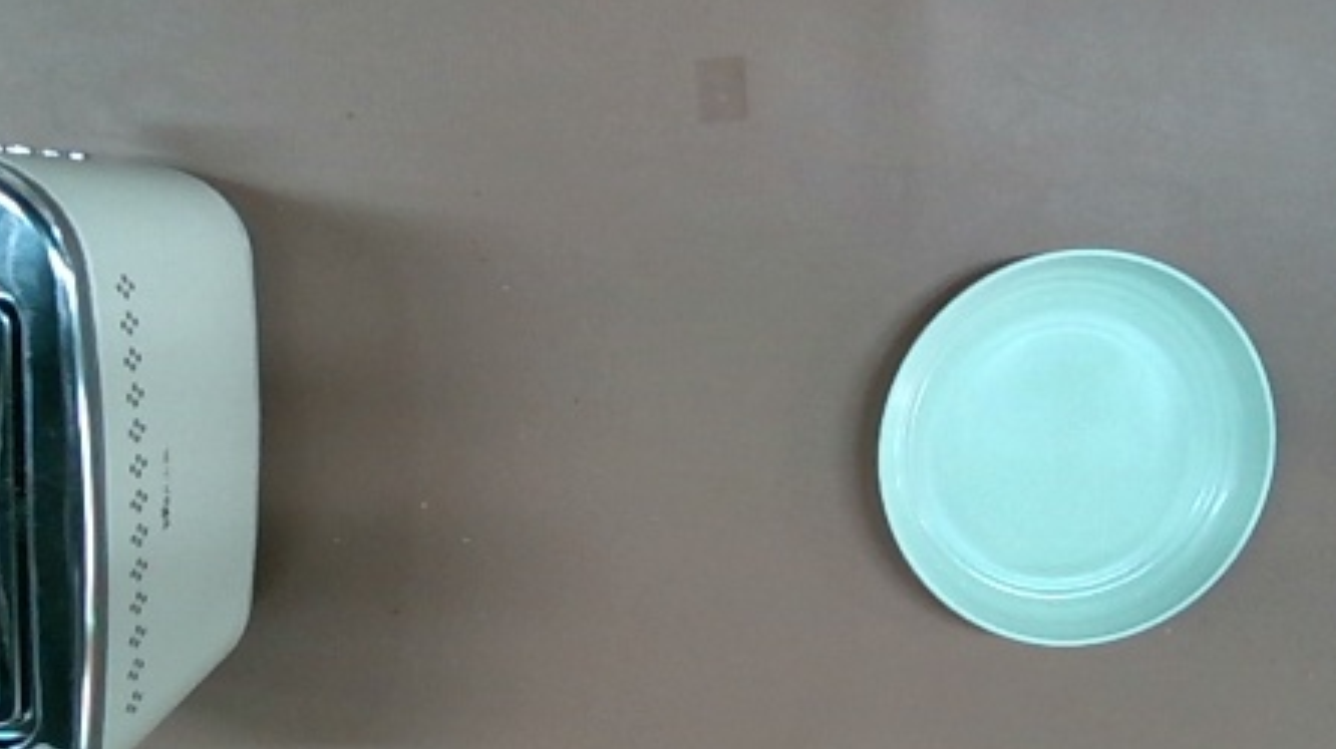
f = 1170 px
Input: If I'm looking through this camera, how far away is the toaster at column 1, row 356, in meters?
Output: 0.382 meters
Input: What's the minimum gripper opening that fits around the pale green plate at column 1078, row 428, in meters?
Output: 0.198 meters
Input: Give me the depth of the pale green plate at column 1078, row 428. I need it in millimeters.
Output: 586 millimeters
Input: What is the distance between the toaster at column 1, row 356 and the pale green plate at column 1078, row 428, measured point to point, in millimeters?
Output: 466 millimeters
